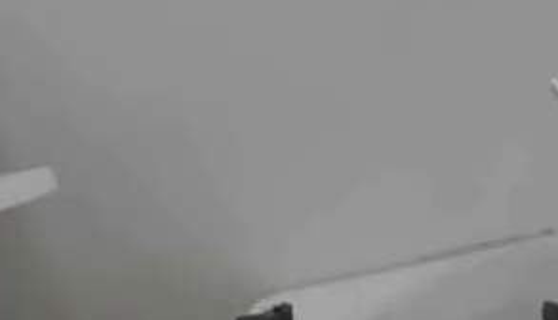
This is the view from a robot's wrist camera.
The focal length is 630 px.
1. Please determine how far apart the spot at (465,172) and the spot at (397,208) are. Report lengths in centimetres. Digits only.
9
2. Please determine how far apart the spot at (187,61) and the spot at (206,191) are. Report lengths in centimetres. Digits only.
14
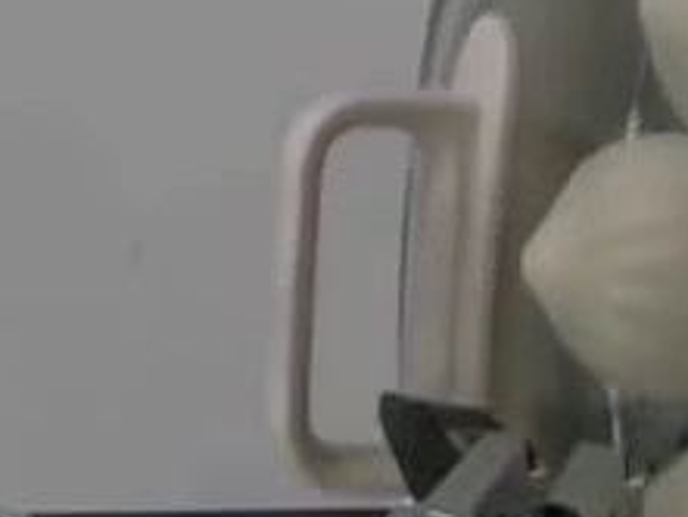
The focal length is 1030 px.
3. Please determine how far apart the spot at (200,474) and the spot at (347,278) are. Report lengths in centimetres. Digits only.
12
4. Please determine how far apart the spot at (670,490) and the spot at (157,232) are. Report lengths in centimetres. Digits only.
29
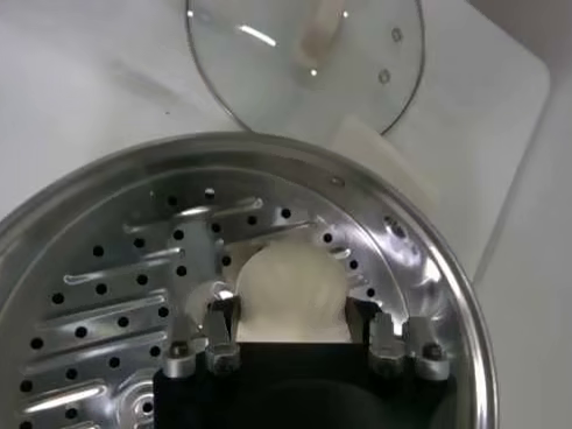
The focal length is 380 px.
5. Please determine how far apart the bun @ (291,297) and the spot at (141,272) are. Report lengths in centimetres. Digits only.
10
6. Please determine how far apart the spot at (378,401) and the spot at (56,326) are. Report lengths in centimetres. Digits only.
19
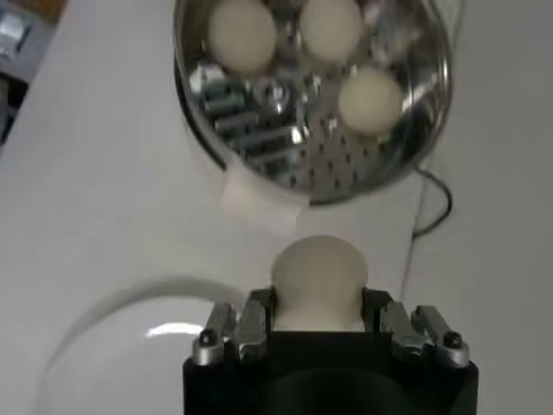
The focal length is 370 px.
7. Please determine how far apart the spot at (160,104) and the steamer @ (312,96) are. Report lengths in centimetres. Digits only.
23
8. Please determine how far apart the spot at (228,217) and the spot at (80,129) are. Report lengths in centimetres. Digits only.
23
